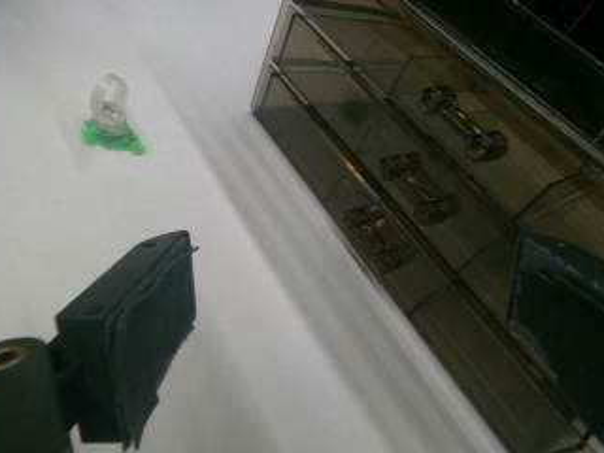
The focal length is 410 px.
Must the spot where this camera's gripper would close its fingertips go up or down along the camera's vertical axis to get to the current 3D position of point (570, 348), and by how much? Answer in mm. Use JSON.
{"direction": "down", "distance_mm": 17}

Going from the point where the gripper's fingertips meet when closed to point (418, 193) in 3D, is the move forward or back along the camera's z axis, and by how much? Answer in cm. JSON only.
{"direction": "forward", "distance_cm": 5.7}

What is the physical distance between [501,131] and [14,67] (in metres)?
0.228

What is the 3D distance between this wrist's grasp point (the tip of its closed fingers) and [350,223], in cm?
8.0

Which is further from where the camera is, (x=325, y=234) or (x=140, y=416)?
(x=325, y=234)

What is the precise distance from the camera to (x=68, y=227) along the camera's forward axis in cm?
16.3

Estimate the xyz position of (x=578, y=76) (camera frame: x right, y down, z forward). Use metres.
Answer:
(0.151, -0.082, 0.218)

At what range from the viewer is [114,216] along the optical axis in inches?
6.81

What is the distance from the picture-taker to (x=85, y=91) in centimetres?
21.5

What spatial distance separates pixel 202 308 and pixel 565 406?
0.440 ft

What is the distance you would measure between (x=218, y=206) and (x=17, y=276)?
0.082 m

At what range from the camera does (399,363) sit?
17.3cm

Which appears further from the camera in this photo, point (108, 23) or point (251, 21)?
point (251, 21)

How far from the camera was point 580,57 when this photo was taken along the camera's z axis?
216 millimetres

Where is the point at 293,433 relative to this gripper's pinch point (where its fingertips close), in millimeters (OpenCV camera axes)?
(-15, 65, 29)

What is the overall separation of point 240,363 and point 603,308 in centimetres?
11.6

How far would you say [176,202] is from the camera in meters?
0.188

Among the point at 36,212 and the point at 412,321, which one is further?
the point at 412,321

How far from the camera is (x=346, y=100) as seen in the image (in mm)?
190

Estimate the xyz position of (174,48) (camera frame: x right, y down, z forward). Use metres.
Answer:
(-0.083, -0.117, 0.270)

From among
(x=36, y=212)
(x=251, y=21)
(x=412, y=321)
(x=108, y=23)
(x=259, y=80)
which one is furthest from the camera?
(x=251, y=21)

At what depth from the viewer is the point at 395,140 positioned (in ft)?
0.569

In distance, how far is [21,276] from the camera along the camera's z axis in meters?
0.144

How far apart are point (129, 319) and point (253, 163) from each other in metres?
0.164

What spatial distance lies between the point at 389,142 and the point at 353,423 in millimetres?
113

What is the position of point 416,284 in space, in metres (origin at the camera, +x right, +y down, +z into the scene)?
(0.051, 0.026, 0.180)

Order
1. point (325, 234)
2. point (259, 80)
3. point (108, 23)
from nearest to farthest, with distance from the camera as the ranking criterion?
point (325, 234) → point (259, 80) → point (108, 23)
